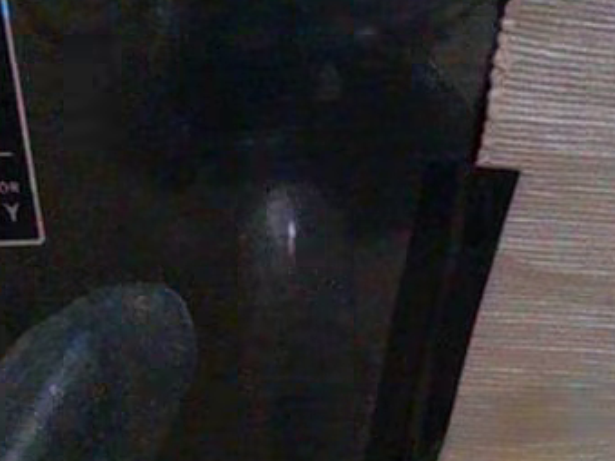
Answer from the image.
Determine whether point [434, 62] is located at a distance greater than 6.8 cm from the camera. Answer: Yes
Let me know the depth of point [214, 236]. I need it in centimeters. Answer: 15.1 cm
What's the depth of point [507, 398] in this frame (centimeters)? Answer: 17.9 cm
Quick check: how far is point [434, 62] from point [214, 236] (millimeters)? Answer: 55 mm
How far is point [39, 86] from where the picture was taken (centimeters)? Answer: 13.5 cm
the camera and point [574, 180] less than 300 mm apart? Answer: Yes
